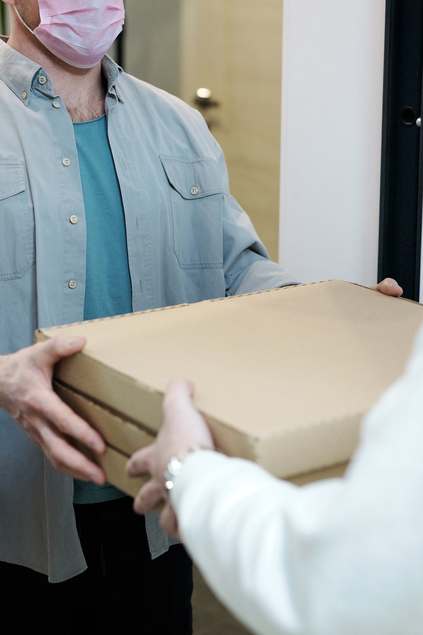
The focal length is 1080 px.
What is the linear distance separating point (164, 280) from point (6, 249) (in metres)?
0.25

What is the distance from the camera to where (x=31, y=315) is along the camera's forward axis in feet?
5.01

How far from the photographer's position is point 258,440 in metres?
0.89

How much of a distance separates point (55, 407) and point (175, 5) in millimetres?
1516

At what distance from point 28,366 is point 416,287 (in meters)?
0.66

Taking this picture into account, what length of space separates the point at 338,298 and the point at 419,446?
69 centimetres

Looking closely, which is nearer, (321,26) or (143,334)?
(143,334)

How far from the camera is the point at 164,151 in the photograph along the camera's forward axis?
5.43 ft

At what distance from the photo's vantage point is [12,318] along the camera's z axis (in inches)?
59.8

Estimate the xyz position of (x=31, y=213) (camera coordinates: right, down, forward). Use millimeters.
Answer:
(-252, -146, 1517)

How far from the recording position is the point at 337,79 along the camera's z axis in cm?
160

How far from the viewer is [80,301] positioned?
5.03ft

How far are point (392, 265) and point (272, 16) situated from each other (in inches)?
31.6

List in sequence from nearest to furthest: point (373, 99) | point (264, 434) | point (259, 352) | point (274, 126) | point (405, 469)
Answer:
point (405, 469) < point (264, 434) < point (259, 352) < point (373, 99) < point (274, 126)

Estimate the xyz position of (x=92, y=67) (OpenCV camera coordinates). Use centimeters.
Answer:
(-18, -37, 163)

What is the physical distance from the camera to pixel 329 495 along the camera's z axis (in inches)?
27.9

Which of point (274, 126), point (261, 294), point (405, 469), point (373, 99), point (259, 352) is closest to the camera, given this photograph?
point (405, 469)

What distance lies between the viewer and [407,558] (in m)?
0.64

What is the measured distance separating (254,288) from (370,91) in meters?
0.33

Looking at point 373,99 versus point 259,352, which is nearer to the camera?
point 259,352

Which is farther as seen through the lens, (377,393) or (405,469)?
(377,393)

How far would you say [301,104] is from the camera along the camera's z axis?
1649 mm

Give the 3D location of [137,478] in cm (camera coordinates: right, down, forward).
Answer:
(-7, 15, 101)
